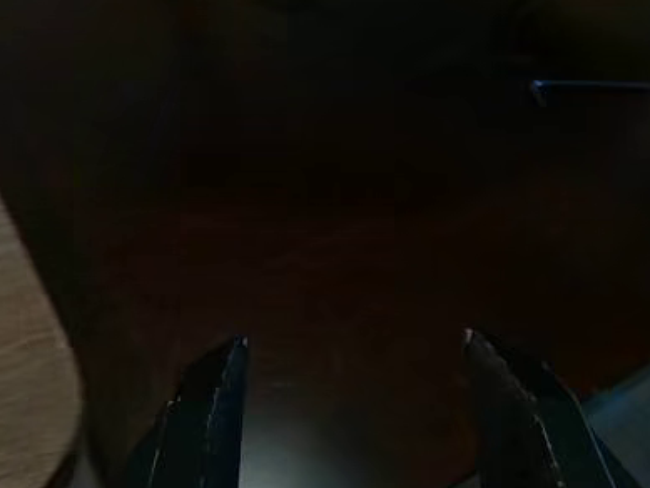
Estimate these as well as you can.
At what distance from the camera does the spot at pixel (7, 194) appear? No need to be exact. Don't use digits.
=> seventeen centimetres
Depth of the spot at pixel (22, 458) from the viewer? No need to be exact. Don't use digits.
=> eleven centimetres
the camera and the spot at pixel (401, 71) less than 60 centimetres apart?
=> yes
distance from camera to the spot at pixel (198, 413)? No need to be exact. Don't use digits.
=> eight centimetres
Work out how far the spot at pixel (309, 236) is from the camera's viewpoint. No need to be exact. Don't use digits.
=> eighteen centimetres
From where this photo was taken, how far away is the spot at pixel (455, 77)? No need to be exact. Don't use digits.
=> twenty-five centimetres
Please report the distance between the lens and the spot at pixel (607, 336). No need to be exact. Don't use digits.
=> seventeen centimetres
